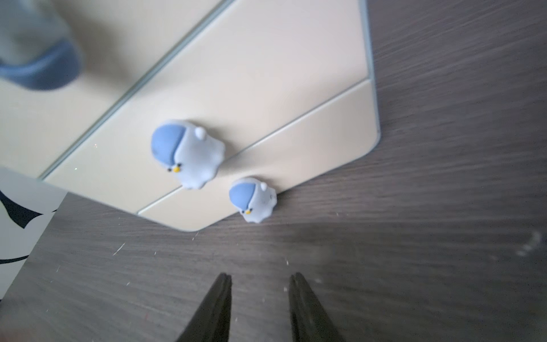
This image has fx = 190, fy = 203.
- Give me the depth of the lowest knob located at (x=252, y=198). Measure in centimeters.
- roughly 11.6 centimeters
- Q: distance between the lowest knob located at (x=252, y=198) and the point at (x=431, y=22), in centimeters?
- roughly 19.4 centimeters
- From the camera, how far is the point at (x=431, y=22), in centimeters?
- roughly 15.3 centimeters
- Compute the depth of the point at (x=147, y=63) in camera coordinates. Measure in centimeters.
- roughly 7.0 centimeters
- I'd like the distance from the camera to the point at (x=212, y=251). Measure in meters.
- roughly 0.163 meters
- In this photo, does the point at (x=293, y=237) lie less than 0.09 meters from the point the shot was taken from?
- no
